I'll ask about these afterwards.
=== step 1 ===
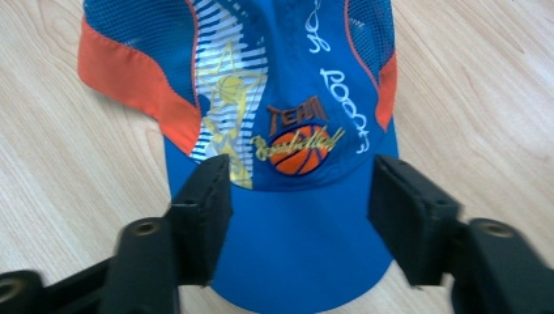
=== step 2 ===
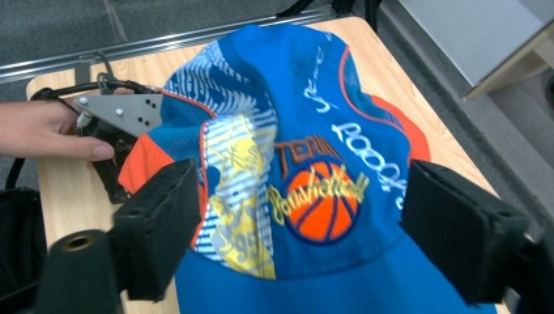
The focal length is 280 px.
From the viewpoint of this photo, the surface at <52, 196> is 340 mm away.
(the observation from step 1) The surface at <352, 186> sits 169 mm from the camera.
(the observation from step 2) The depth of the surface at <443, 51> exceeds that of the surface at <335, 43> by 1216 mm.
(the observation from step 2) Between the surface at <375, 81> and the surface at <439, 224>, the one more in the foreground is the surface at <439, 224>.
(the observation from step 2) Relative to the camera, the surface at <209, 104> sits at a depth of 163 mm.
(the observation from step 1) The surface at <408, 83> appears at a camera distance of 222 mm.
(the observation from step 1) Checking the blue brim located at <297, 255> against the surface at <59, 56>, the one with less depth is the blue brim located at <297, 255>.
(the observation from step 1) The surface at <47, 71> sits 191 mm from the camera.
